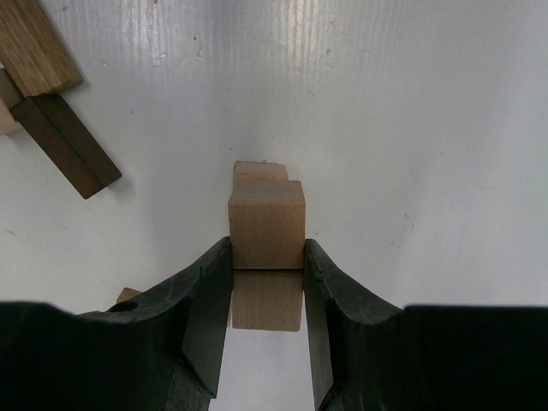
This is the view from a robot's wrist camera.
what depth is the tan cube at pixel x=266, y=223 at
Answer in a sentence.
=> The range from the camera to the tan cube at pixel x=266, y=223 is 0.133 m.
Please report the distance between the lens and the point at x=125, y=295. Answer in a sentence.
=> The range from the camera to the point at x=125, y=295 is 0.242 m.
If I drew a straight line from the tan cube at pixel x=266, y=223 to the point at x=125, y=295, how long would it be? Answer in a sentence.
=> From the tan cube at pixel x=266, y=223 to the point at x=125, y=295 it is 0.164 m.
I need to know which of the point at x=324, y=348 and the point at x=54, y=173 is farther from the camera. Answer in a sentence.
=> Of the point at x=324, y=348 and the point at x=54, y=173, the more distant from the viewpoint is the point at x=54, y=173.
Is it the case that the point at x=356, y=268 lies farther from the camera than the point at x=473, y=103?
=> yep
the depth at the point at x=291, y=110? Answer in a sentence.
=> From the viewpoint of this photo, the point at x=291, y=110 is 0.214 m away.
